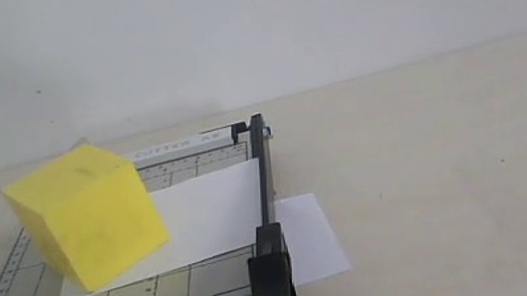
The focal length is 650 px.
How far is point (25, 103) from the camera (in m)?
0.64
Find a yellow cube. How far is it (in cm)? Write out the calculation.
Pixel: (87, 213)
Edges: (56, 158), (122, 271)
Span in the image = √((122 − 56)² + (271 − 158)²) = 131 px
Real span ≈ 8.3 cm
Depth = focal length × real span / span in the image = 650 × 8.3 / 131 = 41.2 cm
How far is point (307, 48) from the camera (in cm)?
64.1
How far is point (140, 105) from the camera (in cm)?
65.5
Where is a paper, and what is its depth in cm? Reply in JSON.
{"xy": [211, 214], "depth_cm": 44.4}
